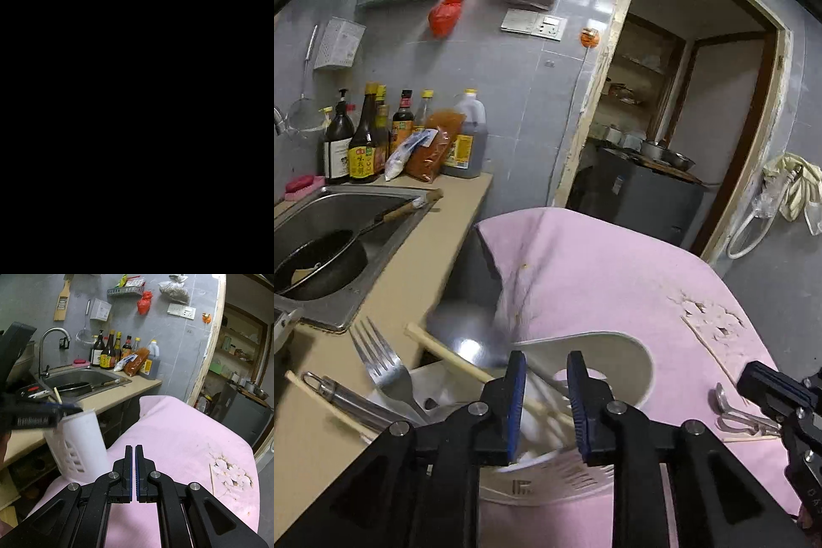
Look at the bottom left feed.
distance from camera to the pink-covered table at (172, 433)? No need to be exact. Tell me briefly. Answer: 38 centimeters, roughly.
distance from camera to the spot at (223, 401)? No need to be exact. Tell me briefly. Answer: 116 centimeters, roughly.
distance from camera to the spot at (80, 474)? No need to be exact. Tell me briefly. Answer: 16 centimeters, roughly.
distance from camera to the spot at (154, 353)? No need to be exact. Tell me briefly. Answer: 72 centimeters, roughly.
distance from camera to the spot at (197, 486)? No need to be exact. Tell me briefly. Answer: 6 centimeters, roughly.
